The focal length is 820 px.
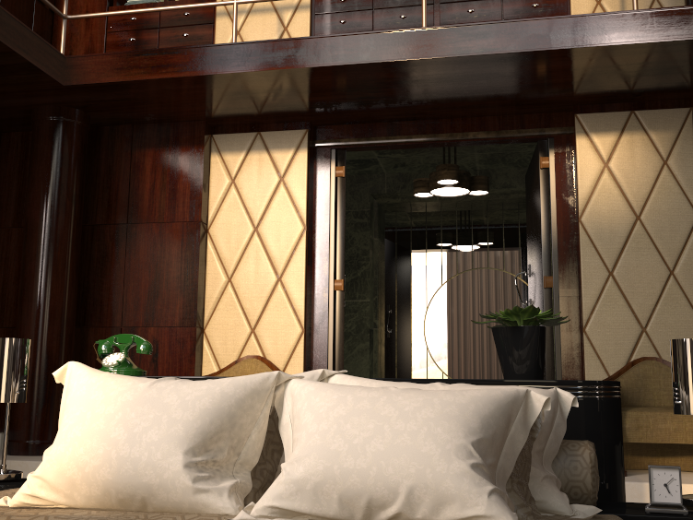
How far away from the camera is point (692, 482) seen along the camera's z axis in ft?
11.3

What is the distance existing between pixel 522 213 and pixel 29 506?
17.2 ft

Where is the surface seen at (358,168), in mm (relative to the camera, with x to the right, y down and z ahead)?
(93, -690, 6149)

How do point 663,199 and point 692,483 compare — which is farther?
point 663,199

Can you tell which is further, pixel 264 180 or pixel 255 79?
pixel 264 180

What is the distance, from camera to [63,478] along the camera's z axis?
156cm

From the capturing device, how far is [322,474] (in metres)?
1.44

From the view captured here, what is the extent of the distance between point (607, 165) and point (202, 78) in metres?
2.19

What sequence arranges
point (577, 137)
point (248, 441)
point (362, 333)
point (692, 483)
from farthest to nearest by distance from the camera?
point (362, 333) → point (577, 137) → point (692, 483) → point (248, 441)

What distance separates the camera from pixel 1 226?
4944 millimetres

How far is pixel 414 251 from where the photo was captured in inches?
255

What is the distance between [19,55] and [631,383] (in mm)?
3369

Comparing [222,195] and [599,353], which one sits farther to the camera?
[222,195]

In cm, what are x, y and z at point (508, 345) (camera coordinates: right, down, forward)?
(44, 23, 225)

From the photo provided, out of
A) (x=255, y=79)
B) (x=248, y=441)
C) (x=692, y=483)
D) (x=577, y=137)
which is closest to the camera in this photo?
(x=248, y=441)

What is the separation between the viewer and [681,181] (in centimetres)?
432

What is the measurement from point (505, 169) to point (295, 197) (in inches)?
81.5

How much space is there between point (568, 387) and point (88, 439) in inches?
47.3

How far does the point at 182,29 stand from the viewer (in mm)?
5097

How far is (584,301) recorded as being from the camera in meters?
4.31

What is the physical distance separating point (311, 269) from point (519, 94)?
151cm

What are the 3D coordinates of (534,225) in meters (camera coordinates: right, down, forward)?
(1.12, -0.21, 4.88)

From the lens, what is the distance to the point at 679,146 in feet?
14.3
